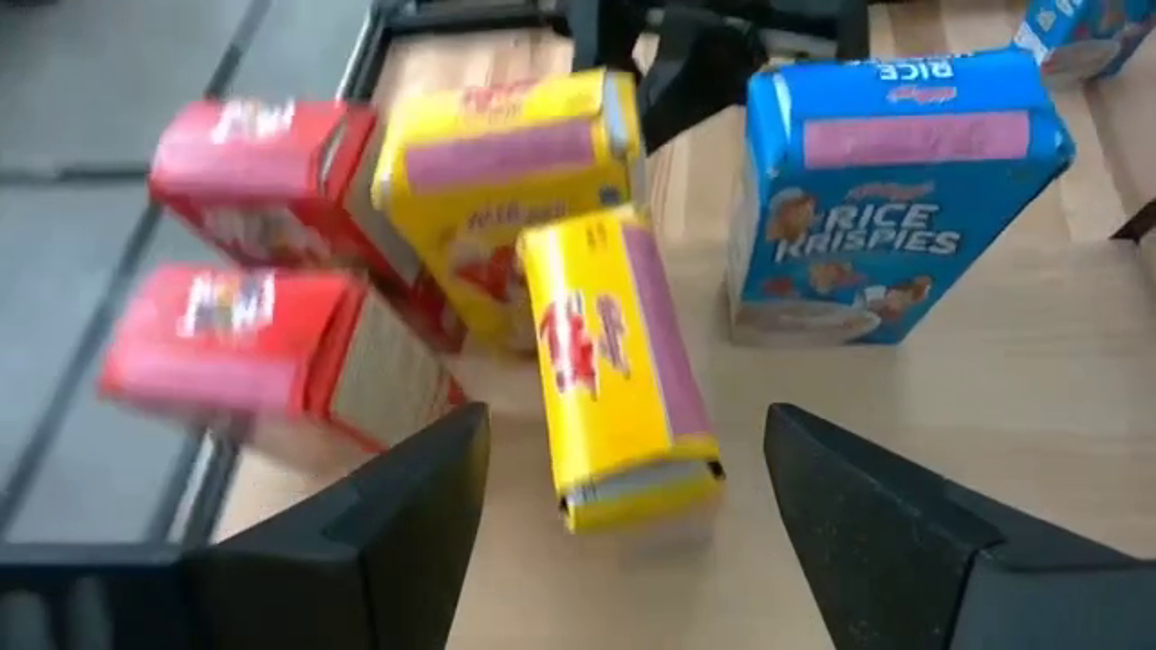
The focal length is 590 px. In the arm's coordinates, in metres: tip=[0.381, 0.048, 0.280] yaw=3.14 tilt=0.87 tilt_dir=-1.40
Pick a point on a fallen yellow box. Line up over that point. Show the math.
Fallen yellow box: at (615, 372)
Spot straight below the gripper: (647, 460)
Gap right in the image ≈ -0.006 m
Gap up in the image ≈ 0.020 m
Image right, in the arm's axes = (cos(yaw), sin(yaw)) = (cos(3.14), sin(3.14)) = (-1.000, 0.002)
Image up, in the arm's axes = (-sin(yaw), cos(yaw)) = (-0.002, -1.000)
Move = gap right * image right + gap up * image up = -0.006 * (-1.000, 0.002) + 0.020 * (-0.002, -1.000) = (0.006, -0.020) m
New position = tip + move = (0.381, 0.048) + (0.006, -0.020) = (0.387, 0.028) m
Distance to move = sqrt(0.006^2 + (-0.020)^2) = 0.021 m
Lined up before moving (within 0.02 m)? 0.021 >= 0.02, so no
